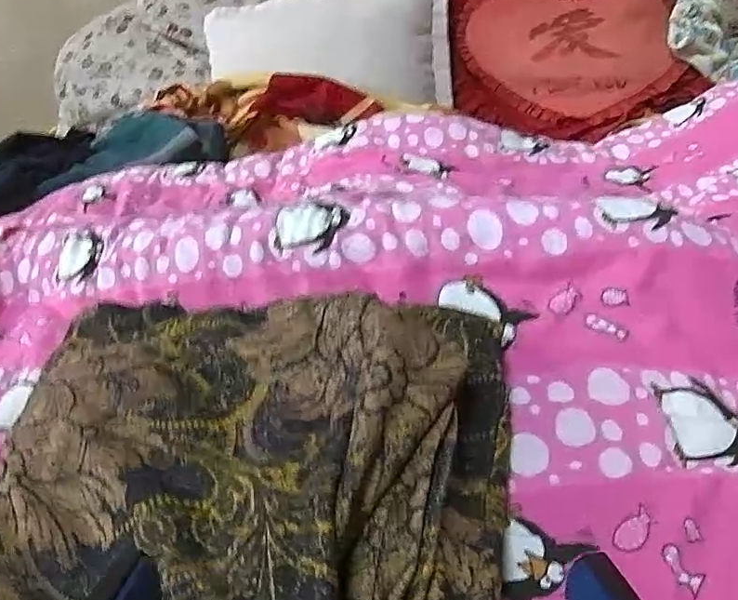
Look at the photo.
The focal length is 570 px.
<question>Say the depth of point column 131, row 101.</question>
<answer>0.976 meters.</answer>
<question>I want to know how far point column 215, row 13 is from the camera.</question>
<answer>0.905 meters.</answer>
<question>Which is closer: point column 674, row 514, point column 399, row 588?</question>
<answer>Point column 399, row 588.</answer>
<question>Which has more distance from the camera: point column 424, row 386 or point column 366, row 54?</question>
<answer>Point column 366, row 54.</answer>
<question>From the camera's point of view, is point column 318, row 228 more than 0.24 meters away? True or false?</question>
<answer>True.</answer>
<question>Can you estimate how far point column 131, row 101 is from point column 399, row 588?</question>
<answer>1.058 meters.</answer>
